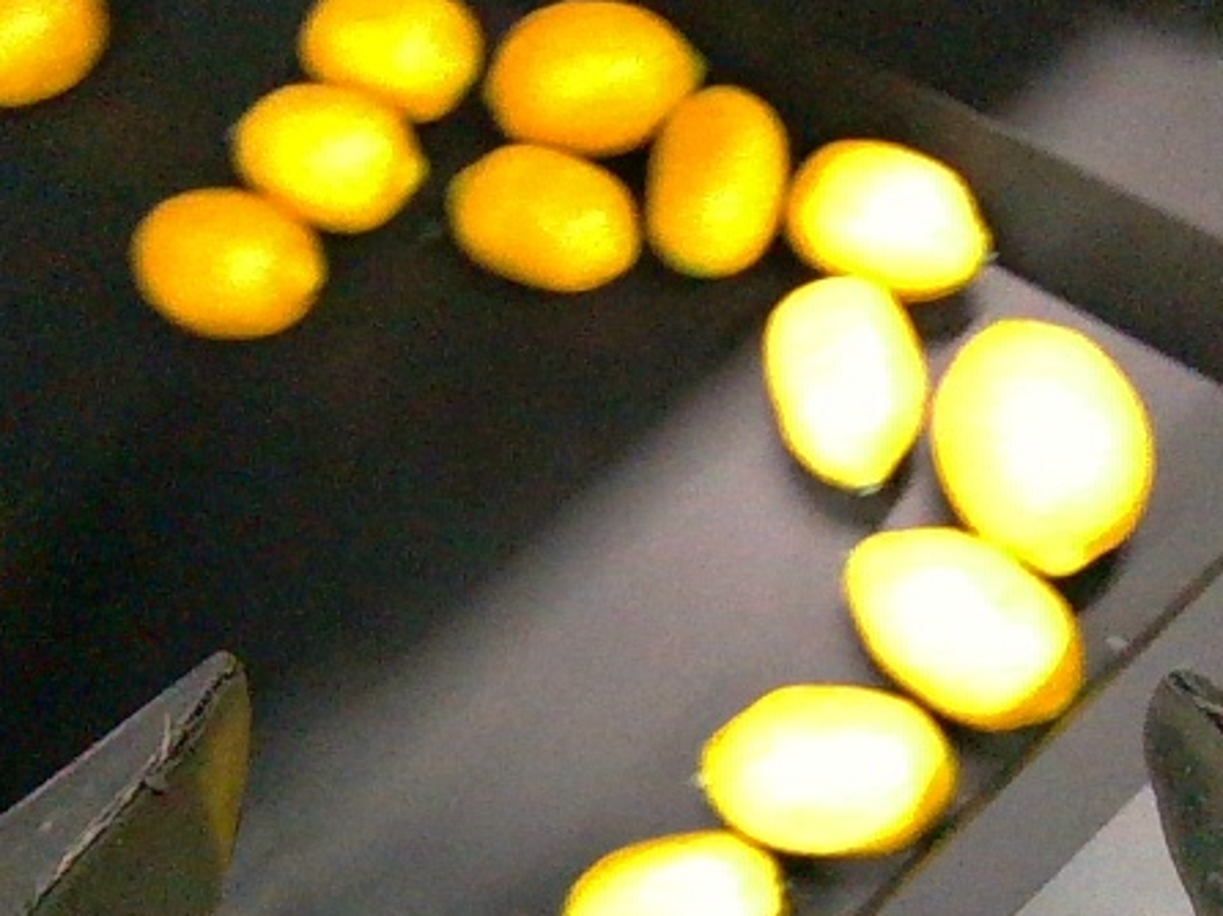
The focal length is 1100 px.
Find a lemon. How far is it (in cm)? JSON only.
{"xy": [1040, 437], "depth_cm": 34.4}
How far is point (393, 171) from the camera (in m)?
0.492
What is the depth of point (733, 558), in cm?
41.3
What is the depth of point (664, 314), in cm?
45.9
